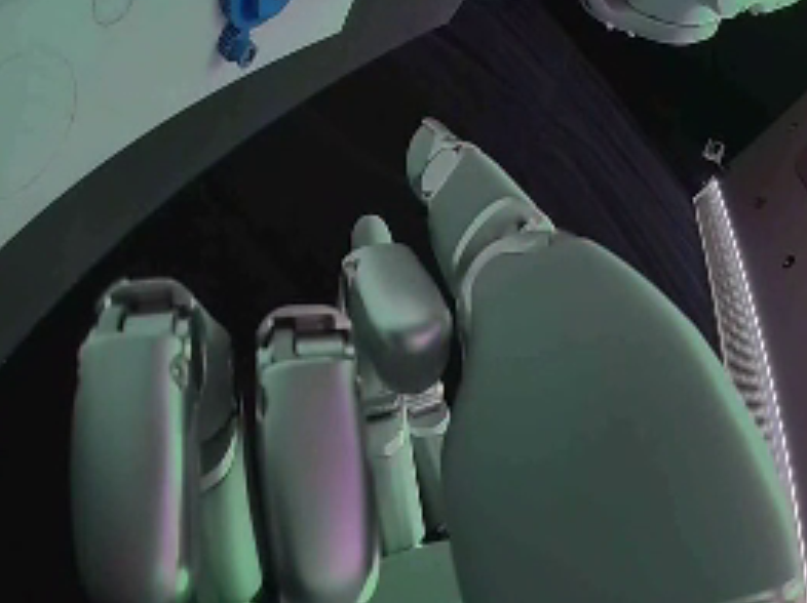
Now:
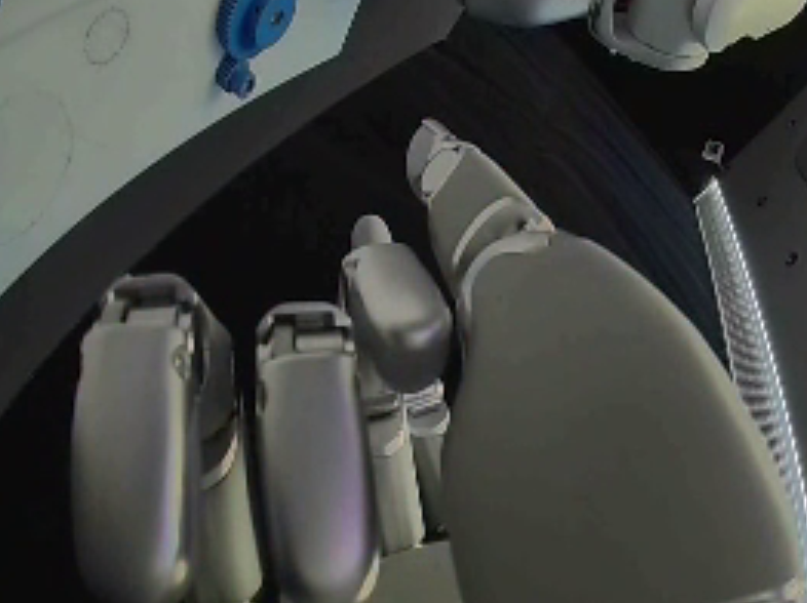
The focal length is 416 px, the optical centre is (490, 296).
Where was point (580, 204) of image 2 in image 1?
[580, 198]
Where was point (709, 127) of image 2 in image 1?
[710, 129]
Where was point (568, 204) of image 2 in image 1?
[568, 197]
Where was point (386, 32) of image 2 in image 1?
[388, 13]
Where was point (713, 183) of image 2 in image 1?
[712, 182]
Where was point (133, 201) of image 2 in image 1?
[134, 164]
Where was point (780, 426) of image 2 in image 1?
[774, 432]
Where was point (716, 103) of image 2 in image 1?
[718, 103]
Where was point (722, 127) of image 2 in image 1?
[721, 129]
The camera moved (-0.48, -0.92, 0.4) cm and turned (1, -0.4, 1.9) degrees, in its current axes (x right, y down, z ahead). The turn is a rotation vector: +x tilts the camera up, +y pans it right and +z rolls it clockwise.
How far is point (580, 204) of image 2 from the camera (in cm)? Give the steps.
Same point in image 1: (580, 198)
Lens distortion: too large to triangulate
Estimated depth ≈ 164.1 cm
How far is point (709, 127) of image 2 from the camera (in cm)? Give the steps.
Same point in image 1: (710, 129)
Lens distortion: too large to triangulate
Estimated depth ≈ 277.6 cm
